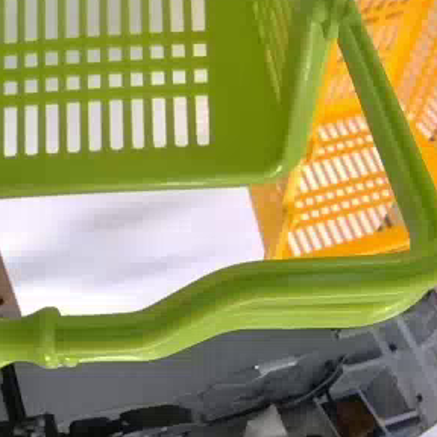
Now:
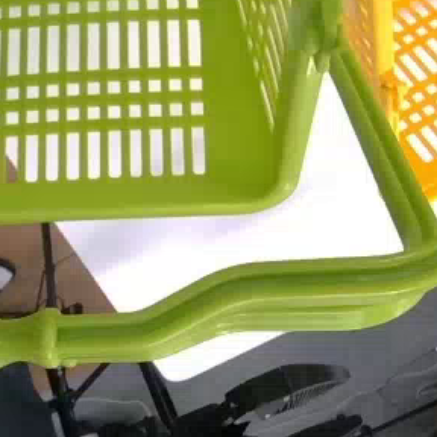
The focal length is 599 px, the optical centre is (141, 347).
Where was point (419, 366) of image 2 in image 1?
[237, 379]
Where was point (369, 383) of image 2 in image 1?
[194, 386]
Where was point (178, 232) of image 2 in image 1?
[88, 248]
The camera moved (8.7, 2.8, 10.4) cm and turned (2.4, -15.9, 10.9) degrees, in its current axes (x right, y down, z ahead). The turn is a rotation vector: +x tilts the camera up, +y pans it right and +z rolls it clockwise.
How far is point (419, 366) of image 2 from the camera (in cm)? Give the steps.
Match in image 1: (237, 379)
Lens distortion: small
With the camera's turn undone = (237, 379) rotated by (-2.4, 15.9, -10.9) degrees = (427, 371)
Disparity in x = 427 - 419 = 8 px, too small to triangulate
Depth by eye: about 310.2 cm
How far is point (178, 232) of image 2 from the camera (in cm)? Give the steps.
Match in image 1: (88, 248)
Lens distortion: small
With the camera's turn undone = (88, 248) rotated by (-2.4, 15.9, -10.9) degrees = (239, 269)
Disparity in x = 239 - 178 = 61 px
Pixels from centre = 239 - 141 = 98 px
Depth = (focal length * move right - pixels from centre * move ahead) / disparity = (599 * 8.7 - 98 * 10.4) / 61 = (5211.3 - 1019.2) / 61 = 4192.1 / 61 = 68.7 cm
